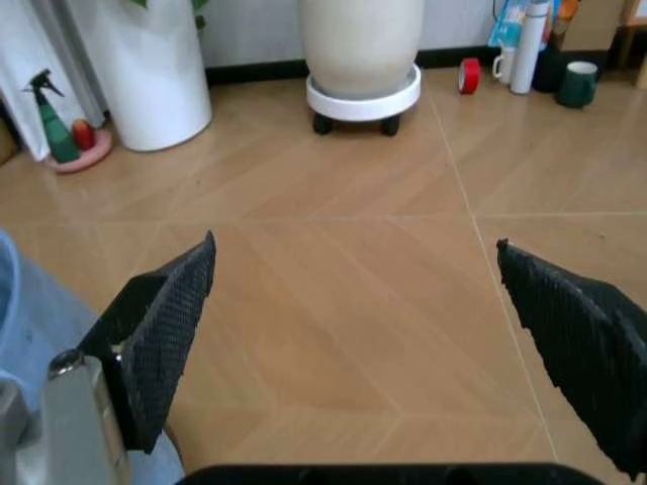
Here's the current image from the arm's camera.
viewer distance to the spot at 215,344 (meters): 0.627
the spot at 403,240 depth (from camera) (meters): 0.760
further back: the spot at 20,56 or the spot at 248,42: spot at 248,42
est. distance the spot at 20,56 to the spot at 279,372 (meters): 1.212
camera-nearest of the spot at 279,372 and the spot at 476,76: spot at 279,372
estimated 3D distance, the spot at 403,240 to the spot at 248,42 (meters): 1.116
